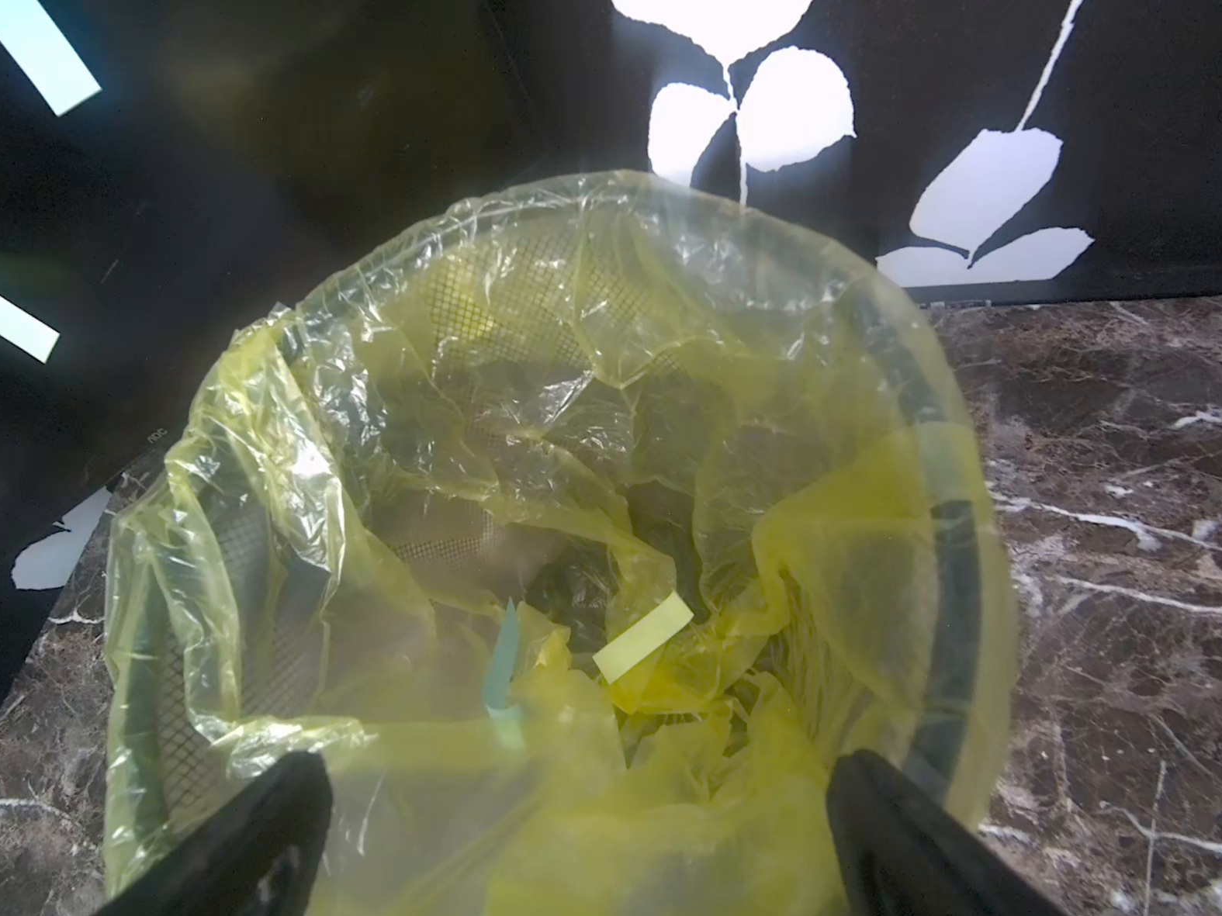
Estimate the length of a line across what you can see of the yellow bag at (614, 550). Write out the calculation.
Actual span ≈ 24.4 cm
Endpoints: (111, 548), (1002, 553)
Span in the image = √((1002 − 111)² + (553 − 548)²) = 891 px
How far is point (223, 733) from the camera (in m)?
0.150
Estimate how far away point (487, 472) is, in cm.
27.3
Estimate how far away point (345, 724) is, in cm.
14.5
